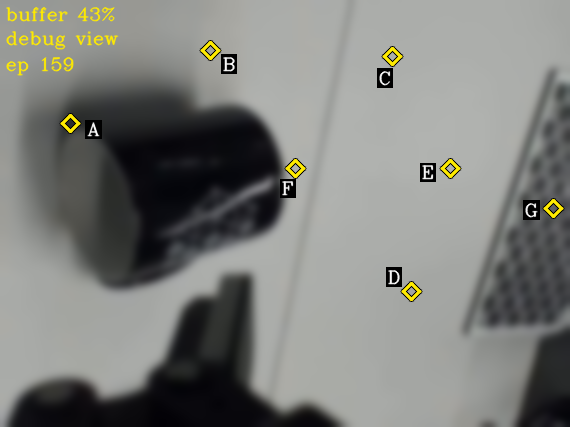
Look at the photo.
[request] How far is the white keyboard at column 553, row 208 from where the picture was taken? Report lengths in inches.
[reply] Looks like 31.3 inches.
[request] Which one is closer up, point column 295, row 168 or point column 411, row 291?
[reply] I'd say point column 295, row 168.
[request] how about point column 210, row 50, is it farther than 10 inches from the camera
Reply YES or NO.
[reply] YES
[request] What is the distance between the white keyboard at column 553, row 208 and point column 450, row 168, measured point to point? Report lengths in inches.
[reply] roughly 8.6 inches
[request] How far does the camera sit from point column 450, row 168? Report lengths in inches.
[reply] Somewhere near 25.4 inches.
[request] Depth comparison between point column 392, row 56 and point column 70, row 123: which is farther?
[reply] Point column 392, row 56 lies farther out.
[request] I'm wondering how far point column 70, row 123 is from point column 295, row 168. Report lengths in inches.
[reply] Just about 6.9 inches.
